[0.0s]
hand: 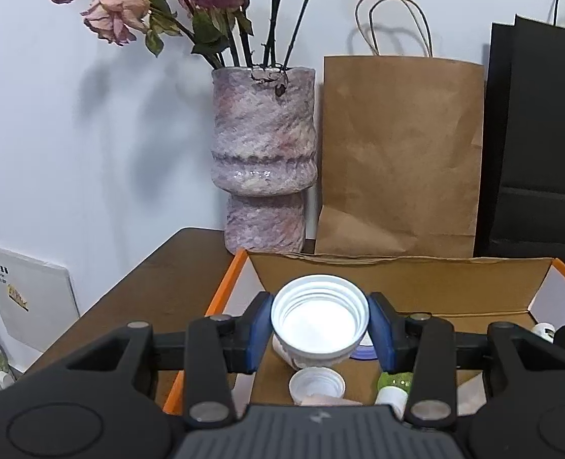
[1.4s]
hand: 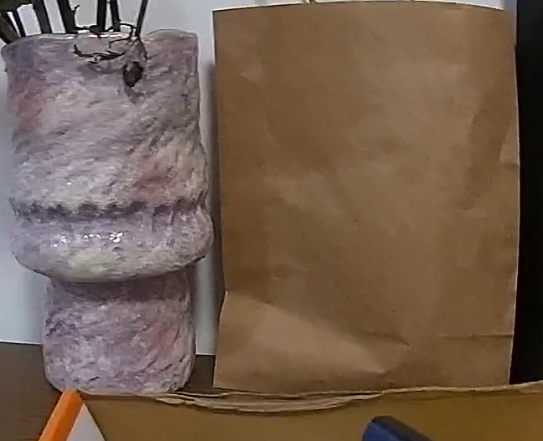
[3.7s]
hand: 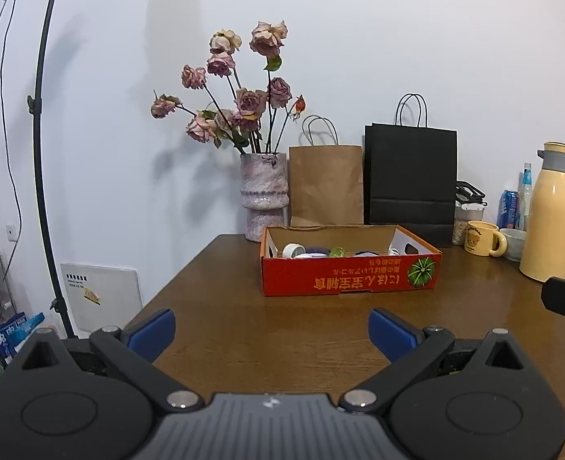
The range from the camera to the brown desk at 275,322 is 43.0 cm.
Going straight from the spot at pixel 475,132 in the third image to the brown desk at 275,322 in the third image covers 86.5 cm.
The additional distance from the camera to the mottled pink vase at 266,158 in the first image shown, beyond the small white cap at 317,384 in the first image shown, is 16.5 cm.
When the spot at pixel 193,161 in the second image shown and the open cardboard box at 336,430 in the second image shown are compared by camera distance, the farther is the spot at pixel 193,161 in the second image shown.
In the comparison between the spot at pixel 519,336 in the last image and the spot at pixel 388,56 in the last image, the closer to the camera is the spot at pixel 519,336 in the last image.
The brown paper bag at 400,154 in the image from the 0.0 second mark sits 43.7 cm from the camera.
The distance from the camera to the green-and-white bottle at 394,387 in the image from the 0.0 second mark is 24.6 cm.
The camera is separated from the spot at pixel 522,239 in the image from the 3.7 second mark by 60.1 cm.
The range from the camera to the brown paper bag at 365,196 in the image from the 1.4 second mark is 40.2 cm.
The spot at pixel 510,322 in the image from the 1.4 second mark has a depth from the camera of 40.2 cm.
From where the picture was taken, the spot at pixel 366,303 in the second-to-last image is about 40.9 cm away.
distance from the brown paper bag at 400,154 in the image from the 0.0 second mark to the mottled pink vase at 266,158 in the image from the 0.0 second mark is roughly 16.2 cm
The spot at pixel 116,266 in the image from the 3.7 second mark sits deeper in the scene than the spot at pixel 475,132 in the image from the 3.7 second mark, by 23.4 cm.
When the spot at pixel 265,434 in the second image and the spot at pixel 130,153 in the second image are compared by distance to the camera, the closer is the spot at pixel 265,434 in the second image.
